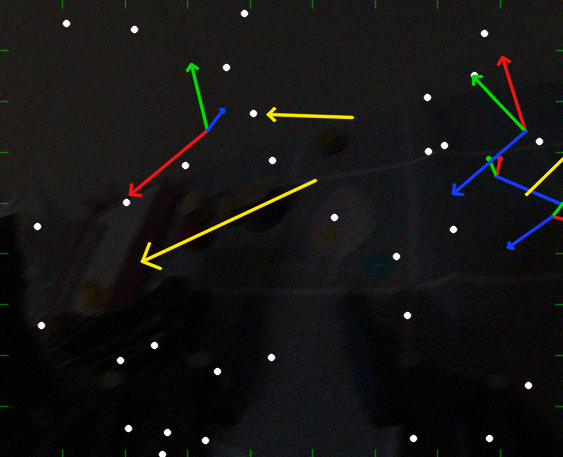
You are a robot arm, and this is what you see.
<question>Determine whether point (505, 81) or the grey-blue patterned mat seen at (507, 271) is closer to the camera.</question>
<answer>Going with the grey-blue patterned mat seen at (507, 271).</answer>
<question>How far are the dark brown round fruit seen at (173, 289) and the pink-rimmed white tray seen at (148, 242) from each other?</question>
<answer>It's about 11.9 cm.</answer>
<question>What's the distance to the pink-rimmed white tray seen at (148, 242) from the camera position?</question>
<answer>The pink-rimmed white tray seen at (148, 242) sits about 30.4 cm away.</answer>
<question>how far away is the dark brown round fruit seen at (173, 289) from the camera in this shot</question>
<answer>20.9 cm, roughly.</answer>
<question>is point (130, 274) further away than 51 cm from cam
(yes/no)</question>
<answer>no</answer>
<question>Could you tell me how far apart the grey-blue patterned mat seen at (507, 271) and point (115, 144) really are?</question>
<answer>Just about 49.3 cm.</answer>
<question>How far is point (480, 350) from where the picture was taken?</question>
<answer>About 10.9 cm.</answer>
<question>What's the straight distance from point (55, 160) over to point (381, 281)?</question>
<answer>Just about 62.0 cm.</answer>
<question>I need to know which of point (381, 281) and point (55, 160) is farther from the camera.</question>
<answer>My answer is point (55, 160).</answer>
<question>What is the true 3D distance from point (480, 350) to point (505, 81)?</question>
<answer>That's roughly 24.9 cm.</answer>
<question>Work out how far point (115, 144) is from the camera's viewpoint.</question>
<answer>Estimated at 40.6 cm.</answer>
